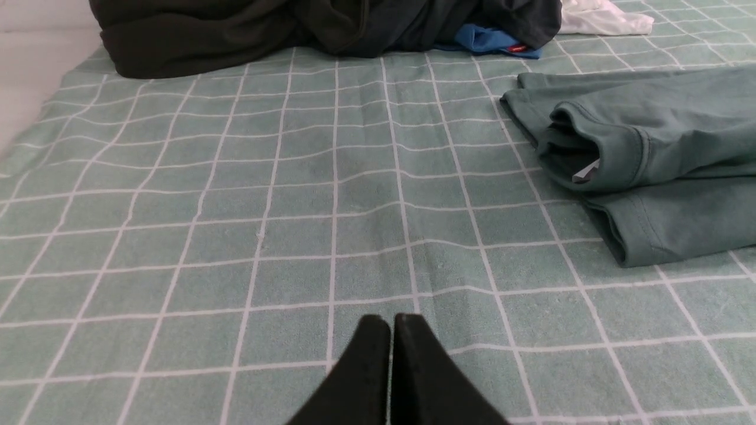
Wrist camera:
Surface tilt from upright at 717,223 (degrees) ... 65 degrees
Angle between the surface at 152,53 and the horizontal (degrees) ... 75 degrees
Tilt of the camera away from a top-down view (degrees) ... 52 degrees
